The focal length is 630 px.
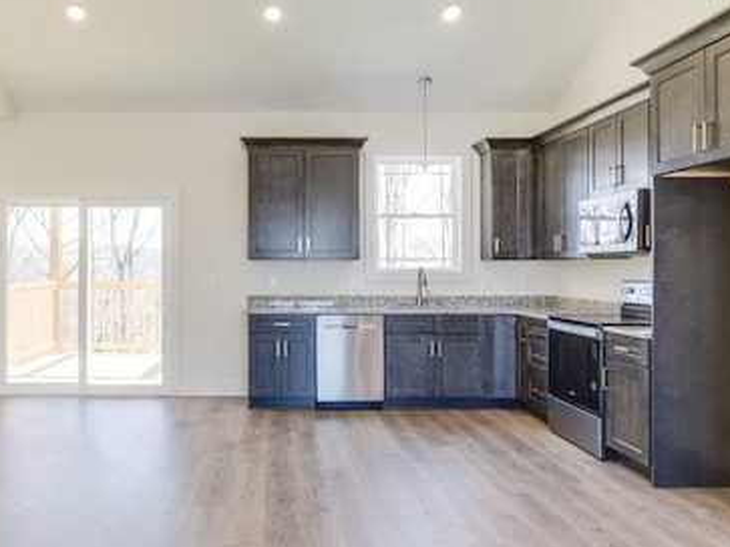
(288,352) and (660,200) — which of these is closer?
(660,200)

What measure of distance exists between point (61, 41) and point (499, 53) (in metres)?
3.85

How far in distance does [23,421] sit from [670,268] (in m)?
4.91

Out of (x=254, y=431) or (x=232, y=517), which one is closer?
(x=232, y=517)

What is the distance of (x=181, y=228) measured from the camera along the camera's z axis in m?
6.09

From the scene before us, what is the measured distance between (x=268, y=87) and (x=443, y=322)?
109 inches

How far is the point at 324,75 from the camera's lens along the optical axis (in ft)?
19.2

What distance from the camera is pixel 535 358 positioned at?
18.7 ft

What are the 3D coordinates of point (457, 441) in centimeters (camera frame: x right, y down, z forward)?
(66, 126, 490)

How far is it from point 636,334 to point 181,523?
295 cm

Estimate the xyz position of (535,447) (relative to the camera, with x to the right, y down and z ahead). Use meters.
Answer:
(1.21, 1.27, 4.83)

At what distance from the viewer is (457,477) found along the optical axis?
13.3 ft

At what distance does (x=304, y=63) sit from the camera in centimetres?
568

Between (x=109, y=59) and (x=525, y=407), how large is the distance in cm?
489

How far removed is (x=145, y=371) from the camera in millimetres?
6141

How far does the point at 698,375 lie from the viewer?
4.07 metres

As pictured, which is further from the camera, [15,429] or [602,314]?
[602,314]

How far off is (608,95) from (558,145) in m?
0.55

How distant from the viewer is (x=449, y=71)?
19.6 feet

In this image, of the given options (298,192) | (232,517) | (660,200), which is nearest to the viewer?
(232,517)

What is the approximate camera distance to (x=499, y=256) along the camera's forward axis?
20.7ft

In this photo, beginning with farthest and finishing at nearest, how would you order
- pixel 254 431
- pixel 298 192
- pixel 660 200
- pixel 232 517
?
1. pixel 298 192
2. pixel 254 431
3. pixel 660 200
4. pixel 232 517

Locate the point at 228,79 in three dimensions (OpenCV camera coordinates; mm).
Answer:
(-1300, -1826, 5765)
